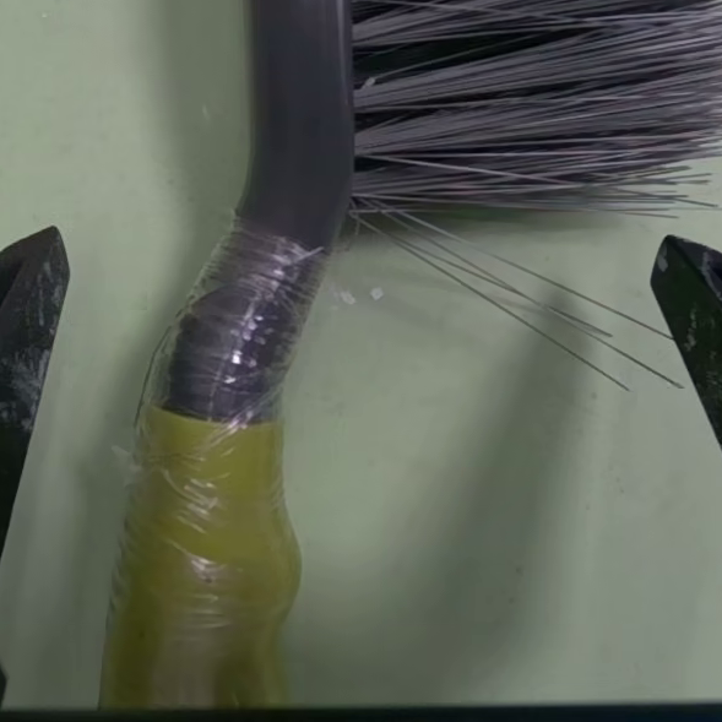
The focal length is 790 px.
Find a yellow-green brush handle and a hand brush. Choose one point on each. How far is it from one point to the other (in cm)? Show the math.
Yellow-green brush handle: pixel (209, 552), depth ≈ 11.4 cm
Hand brush: pixel (508, 43), depth ≈ 11.3 cm
Offset in the image plane ≈ 8.5 cm
Depth offset = 11.4 - 11.3 = 0.1 cm
Total distance = √(offset in the image plane² + depth offset²) = √(8.5² + 0.1²) = 8.5 cm
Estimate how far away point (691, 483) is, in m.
0.146
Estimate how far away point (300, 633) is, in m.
0.144
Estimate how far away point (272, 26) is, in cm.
10.8
